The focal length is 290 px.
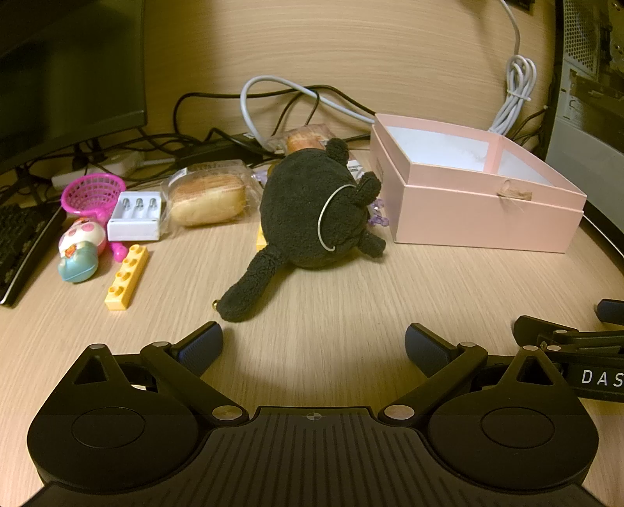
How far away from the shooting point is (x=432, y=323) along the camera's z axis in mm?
166

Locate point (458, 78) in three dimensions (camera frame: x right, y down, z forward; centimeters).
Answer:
(22.0, -26.8, 34.1)

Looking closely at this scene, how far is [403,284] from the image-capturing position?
193 millimetres

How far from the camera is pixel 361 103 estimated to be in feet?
1.231

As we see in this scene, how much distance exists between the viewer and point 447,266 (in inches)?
8.20

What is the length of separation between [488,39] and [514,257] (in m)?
0.353

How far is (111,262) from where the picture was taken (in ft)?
0.689

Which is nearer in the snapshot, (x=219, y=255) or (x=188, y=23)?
(x=219, y=255)

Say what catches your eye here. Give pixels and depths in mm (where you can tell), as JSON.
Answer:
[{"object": "yellow brick", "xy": [127, 277], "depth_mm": 182}, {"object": "monitor", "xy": [70, 66]}, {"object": "pink toy net", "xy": [94, 193]}, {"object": "small egg-shaped toy", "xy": [80, 250], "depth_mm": 178}, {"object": "open pink box", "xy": [476, 195], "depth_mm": 195}, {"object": "wrapped bun", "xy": [207, 199], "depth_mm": 230}]

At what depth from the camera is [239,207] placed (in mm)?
246

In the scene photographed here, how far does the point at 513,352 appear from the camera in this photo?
14.2 centimetres

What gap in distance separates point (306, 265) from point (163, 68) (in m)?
0.380

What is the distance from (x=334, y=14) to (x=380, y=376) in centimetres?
41.8

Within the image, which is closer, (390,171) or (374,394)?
(374,394)

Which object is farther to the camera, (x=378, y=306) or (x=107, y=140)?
(x=107, y=140)

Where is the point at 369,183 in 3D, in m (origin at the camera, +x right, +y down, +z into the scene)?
(0.034, -0.044, 0.172)

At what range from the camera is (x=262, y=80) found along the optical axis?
0.321 metres

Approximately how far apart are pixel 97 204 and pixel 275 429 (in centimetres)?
34.4
